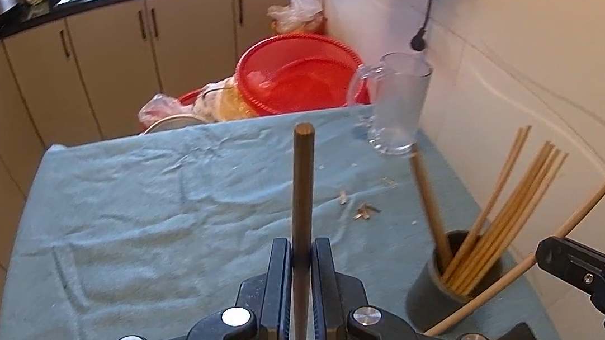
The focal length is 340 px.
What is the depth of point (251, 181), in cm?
49.7
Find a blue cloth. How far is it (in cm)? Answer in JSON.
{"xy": [143, 235], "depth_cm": 41.3}
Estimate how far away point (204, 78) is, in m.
1.506
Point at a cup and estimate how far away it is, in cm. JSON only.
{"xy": [398, 80], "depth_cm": 47.2}
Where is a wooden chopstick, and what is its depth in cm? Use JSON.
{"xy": [430, 204], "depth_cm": 25.3}
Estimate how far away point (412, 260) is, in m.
0.406
